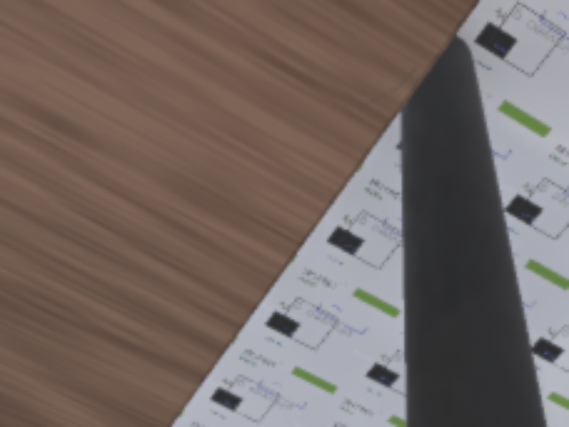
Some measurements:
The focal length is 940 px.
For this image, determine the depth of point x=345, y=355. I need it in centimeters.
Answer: 137.1 cm
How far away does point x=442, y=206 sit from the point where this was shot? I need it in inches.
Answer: 30.0 in
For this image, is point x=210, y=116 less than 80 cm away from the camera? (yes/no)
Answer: yes
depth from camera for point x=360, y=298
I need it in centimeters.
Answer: 131.5 cm
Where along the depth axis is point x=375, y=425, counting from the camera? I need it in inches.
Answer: 56.5 in
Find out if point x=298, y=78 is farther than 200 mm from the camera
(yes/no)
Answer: yes
